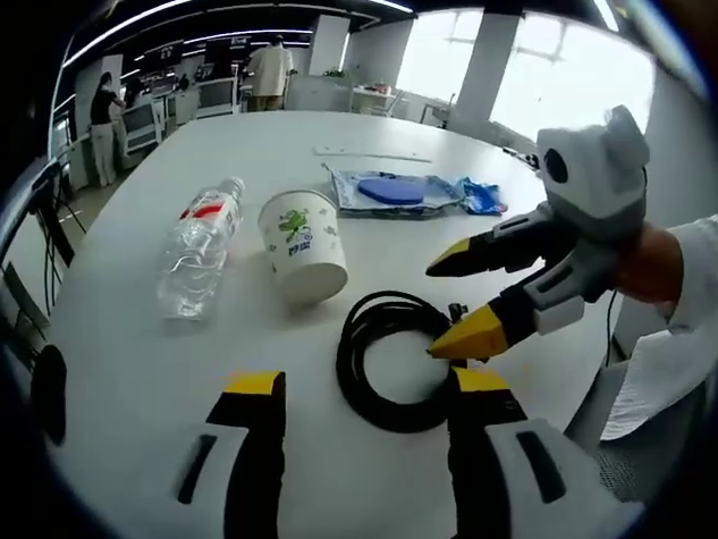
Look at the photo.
I want to know how far the spot at pixel (420, 128) is from the spot at pixel (246, 224). (in cm) No need to be exact. Format: JSON
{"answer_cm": 97}

What's the range from the camera to the spot at pixel (406, 185)? (in cm) No need to be exact. Format: JSON
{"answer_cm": 37}

So how far away from us is the spot at pixel (263, 199) in this picture? (in cm) No need to be exact. Format: JSON
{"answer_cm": 30}

